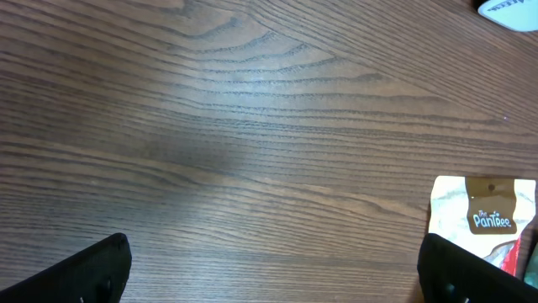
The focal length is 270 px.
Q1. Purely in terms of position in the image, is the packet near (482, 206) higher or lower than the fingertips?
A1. The packet near (482, 206) is higher in the image.

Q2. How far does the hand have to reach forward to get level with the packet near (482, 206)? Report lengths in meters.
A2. About 0.190m along the axis.

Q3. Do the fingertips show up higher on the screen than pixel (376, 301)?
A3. Yes.

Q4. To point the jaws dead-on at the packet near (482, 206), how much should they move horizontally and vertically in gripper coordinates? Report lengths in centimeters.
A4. Move 25.4cm to the right and 12.8cm down.

